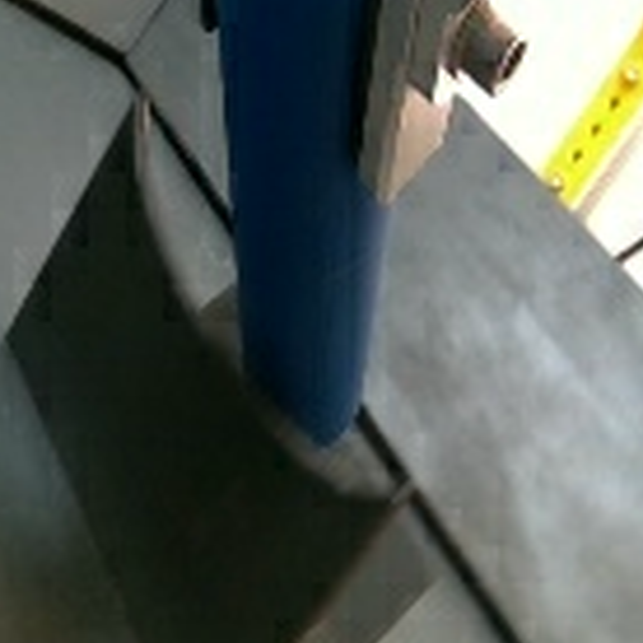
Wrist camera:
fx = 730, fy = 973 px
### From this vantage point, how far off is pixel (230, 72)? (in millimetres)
The depth is 131 millimetres.

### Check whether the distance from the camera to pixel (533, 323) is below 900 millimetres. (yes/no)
yes

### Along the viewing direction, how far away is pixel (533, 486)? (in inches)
Estimated at 16.2 inches.

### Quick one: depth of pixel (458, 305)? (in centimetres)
It's roughly 45.9 centimetres from the lens.

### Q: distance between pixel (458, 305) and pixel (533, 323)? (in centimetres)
4.6 centimetres

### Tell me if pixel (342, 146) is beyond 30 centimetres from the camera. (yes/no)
no

